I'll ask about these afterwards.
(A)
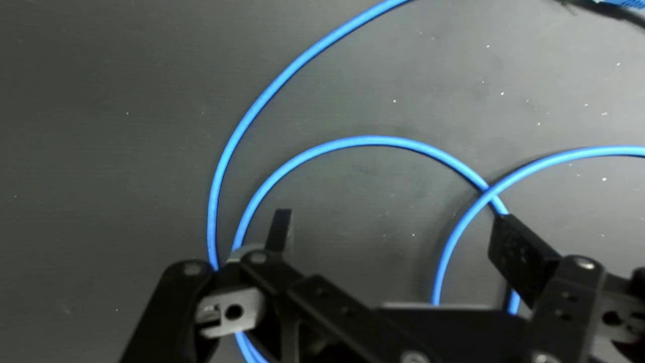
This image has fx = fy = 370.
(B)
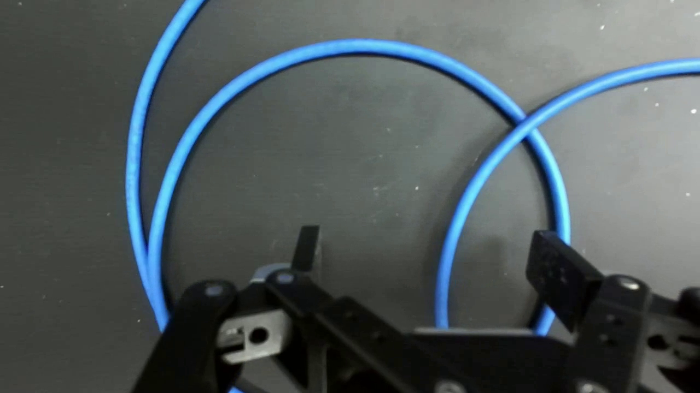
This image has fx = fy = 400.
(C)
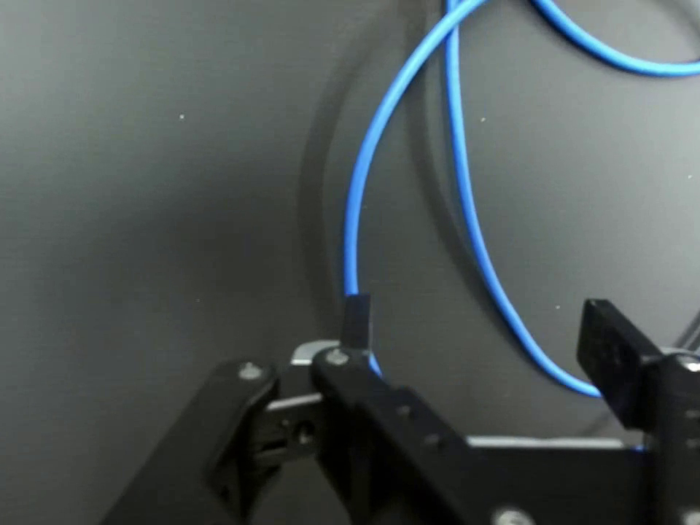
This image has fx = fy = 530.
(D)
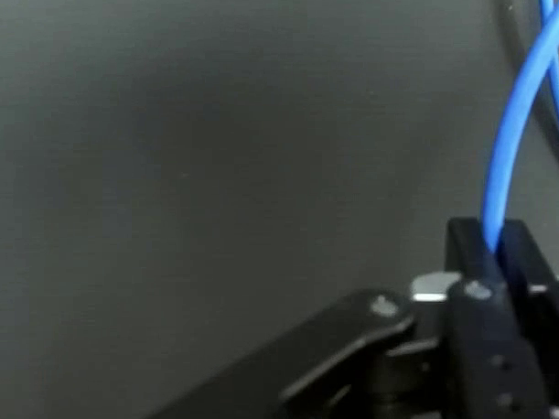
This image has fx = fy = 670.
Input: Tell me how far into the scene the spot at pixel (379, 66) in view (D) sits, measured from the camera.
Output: 10.3 in
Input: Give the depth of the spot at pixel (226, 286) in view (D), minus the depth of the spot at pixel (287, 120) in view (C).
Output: 2.2 in
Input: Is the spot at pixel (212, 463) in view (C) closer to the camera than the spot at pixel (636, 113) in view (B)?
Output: yes
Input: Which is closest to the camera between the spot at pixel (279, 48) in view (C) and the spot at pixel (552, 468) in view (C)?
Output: the spot at pixel (552, 468) in view (C)
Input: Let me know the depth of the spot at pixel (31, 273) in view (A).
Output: 11.1 in
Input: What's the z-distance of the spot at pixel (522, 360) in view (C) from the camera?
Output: 11.3 in
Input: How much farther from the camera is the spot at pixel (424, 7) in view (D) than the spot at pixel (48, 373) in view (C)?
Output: 2.1 in
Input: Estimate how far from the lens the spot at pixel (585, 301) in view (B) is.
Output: 5.0 in
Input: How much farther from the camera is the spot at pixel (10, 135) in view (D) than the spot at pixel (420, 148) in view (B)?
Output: 2.0 in
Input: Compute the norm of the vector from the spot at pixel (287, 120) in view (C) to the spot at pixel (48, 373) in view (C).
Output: 5.2 in
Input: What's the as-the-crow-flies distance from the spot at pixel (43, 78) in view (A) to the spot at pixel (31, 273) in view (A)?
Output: 5.8 in
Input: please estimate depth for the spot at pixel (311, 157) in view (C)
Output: 8.8 in
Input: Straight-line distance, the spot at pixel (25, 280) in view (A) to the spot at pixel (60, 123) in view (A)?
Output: 5.0 in
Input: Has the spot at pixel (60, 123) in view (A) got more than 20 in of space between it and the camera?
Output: no
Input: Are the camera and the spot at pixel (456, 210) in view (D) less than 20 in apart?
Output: yes
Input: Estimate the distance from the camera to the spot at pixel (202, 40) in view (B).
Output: 7.5 in
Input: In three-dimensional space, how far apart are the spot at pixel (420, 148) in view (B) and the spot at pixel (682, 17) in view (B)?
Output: 4.7 in
